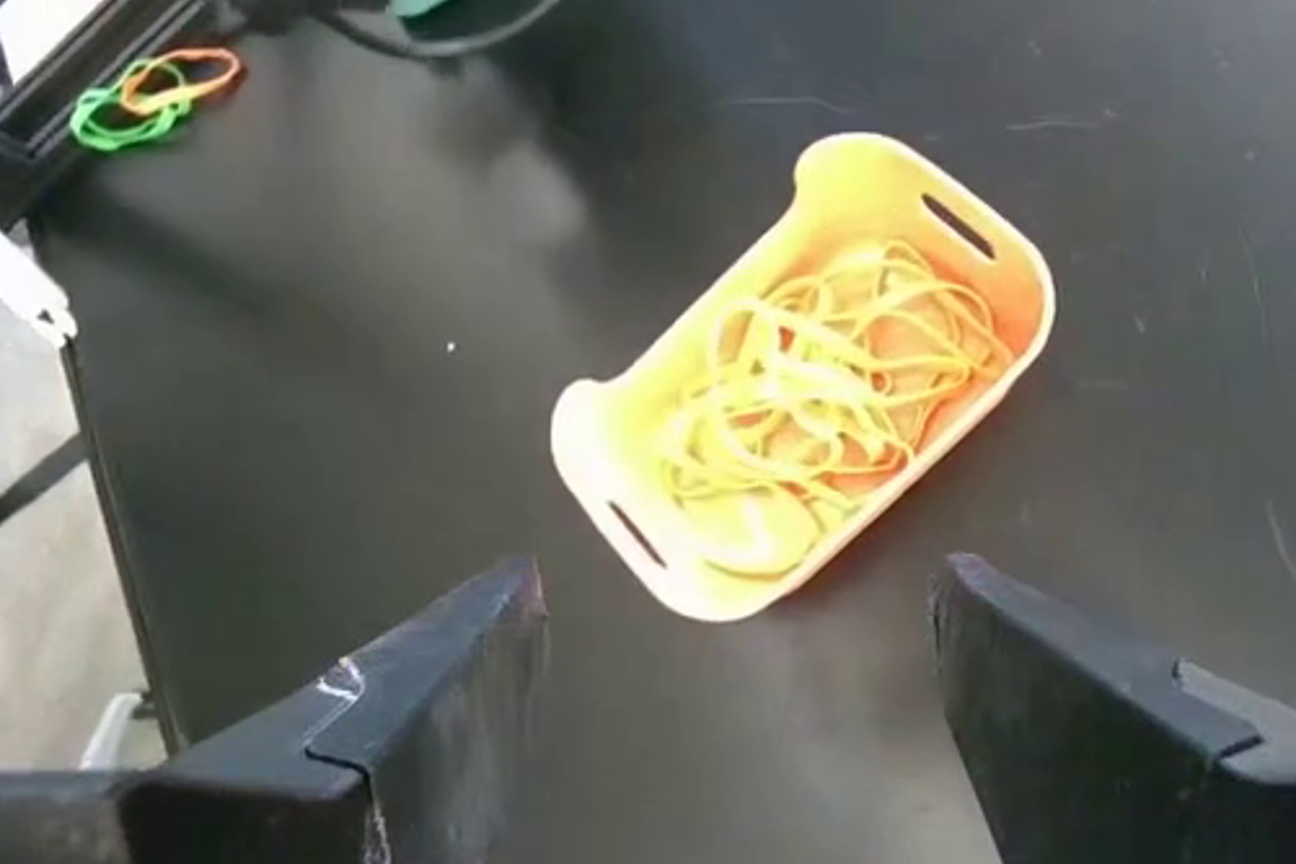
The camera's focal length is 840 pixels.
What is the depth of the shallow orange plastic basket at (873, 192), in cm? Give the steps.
Physical span ≈ 16.0 cm
Opposite edges: (622, 555), (977, 200)
Apparent span = √((977 − 622)² + (555 − 200)²) = 502 px
Distance from the camera = focal length × physical span ÷ apparent span = 840 × 16.0 ÷ 502 = 26.8 cm
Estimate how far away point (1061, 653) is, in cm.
7.5
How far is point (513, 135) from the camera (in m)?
0.40
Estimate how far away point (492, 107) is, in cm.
41.3
